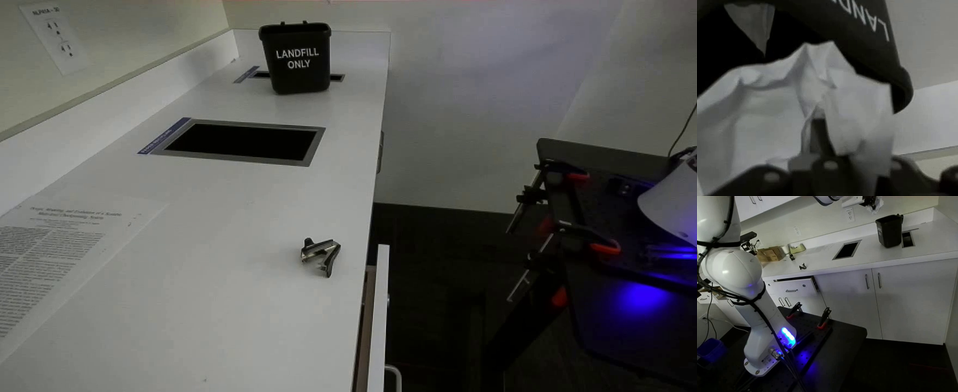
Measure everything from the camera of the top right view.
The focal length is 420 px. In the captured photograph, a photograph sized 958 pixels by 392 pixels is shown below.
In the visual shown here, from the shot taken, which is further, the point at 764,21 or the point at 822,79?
the point at 764,21

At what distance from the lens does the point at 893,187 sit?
12.0cm

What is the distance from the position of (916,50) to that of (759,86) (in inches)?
17.17

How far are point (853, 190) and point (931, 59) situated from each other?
0.50 meters

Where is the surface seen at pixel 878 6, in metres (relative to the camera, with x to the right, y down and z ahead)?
(0.040, -0.075, 0.359)

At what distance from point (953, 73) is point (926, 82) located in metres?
0.04

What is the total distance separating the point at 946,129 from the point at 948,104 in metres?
0.04

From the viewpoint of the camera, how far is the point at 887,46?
0.34 meters

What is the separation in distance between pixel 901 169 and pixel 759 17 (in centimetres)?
27.7

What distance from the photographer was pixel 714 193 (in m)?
0.11

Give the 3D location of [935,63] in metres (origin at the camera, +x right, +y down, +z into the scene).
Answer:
(0.143, -0.046, 0.605)

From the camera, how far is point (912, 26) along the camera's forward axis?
1.730ft

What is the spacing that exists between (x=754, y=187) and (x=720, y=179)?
6.1cm

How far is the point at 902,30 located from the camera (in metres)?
0.53

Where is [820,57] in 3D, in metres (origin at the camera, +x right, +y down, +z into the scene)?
(-0.003, -0.015, 0.161)

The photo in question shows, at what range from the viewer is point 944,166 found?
678 mm

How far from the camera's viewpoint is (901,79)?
32.6 cm

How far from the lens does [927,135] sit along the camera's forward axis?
670mm

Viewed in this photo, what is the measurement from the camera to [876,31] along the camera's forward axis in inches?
13.16

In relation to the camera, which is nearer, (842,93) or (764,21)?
(842,93)

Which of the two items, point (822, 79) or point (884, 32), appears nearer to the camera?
point (822, 79)
